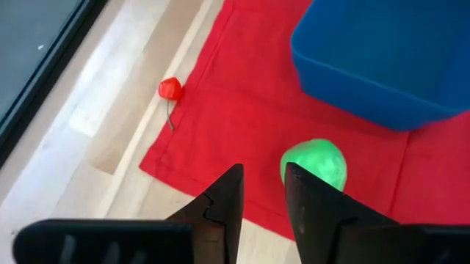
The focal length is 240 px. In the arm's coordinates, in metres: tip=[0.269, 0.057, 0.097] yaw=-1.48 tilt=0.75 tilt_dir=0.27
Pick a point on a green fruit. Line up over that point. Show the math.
Green fruit: pixel (316, 154)
Going straight down, the gripper lands at: (268, 201)
Offset right in the image ≈ 0.038 m
Offset up in the image ≈ 0.028 m
Image right, in the arm's axes = (cos(yaw), sin(yaw)) = (cos(-1.48), sin(-1.48)) = (0.091, -0.996)
Image up, in the arm's axes = (-sin(yaw), cos(yaw)) = (0.996, 0.091)
Move = offset right × image right + offset up × image up = 0.038 × (0.091, -0.996) + 0.028 × (0.996, 0.091) = (0.031, -0.035) m
Goal = tip + move = (0.269, 0.057) + (0.031, -0.035) = (0.300, 0.022) m
Length of the move = √(0.031² + (-0.035)²) = 0.047 m
Lined up before the move (within 0.02 m)? 0.047 ≥ 0.02, so no
